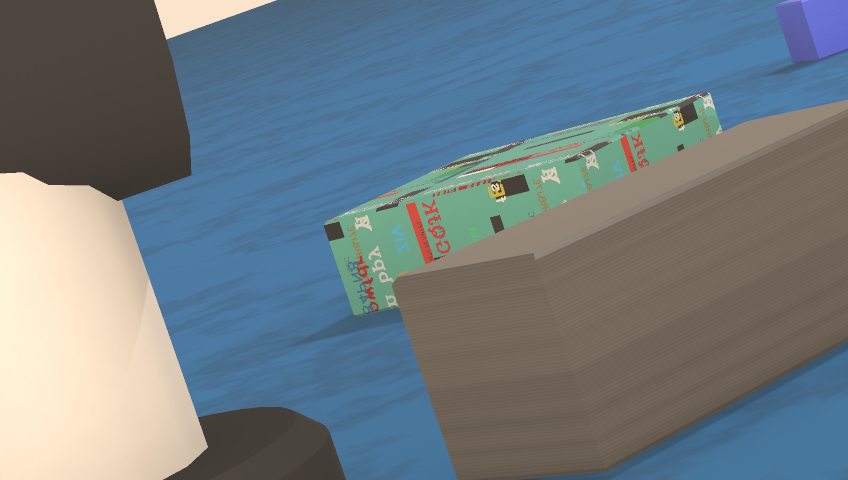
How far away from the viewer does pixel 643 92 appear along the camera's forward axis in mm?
1205

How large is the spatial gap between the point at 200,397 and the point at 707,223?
0.859ft

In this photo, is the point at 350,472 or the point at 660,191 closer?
the point at 660,191

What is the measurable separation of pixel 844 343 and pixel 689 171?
0.146 ft

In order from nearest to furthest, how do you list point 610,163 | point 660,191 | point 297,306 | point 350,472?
point 660,191 < point 350,472 < point 610,163 < point 297,306

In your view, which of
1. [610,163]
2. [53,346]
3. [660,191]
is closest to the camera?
[53,346]

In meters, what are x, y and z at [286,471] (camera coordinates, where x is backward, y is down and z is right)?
(-0.422, 0.034, -0.020)

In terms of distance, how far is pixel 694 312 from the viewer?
517 mm

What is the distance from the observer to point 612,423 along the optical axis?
0.501 m

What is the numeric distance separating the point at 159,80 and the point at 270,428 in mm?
60

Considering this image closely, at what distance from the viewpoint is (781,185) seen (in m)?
0.535

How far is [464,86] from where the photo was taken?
1.617 m

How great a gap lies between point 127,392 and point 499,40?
5.078ft

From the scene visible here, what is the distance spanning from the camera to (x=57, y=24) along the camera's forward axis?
1.340 feet

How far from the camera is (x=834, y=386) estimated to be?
50.7cm

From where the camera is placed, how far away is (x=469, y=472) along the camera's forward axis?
0.526 m

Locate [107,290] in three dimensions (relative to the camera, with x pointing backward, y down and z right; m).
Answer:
(-0.426, 0.008, -0.047)

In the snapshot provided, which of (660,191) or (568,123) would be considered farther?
(568,123)

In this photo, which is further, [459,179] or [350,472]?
[459,179]

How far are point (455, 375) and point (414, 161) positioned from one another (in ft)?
2.384

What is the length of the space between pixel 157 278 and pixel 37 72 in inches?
27.72

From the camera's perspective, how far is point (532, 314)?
0.499m

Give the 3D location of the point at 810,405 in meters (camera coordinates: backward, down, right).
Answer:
(-0.499, 0.029, 0.067)
